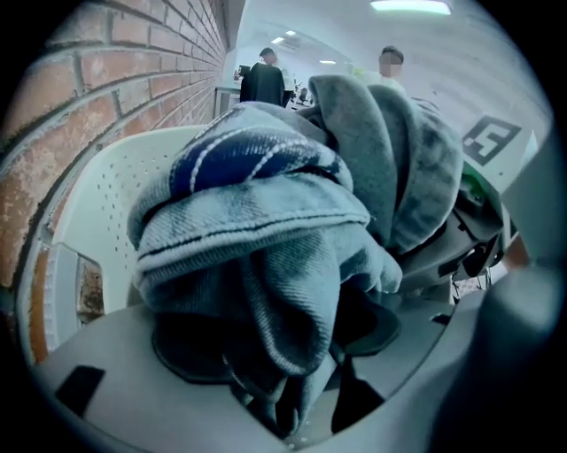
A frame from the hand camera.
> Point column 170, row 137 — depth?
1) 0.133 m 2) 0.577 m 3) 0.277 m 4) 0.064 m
3) 0.277 m
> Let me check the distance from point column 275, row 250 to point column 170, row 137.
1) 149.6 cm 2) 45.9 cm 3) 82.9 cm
2) 45.9 cm
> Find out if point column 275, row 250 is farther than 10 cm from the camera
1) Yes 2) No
2) No
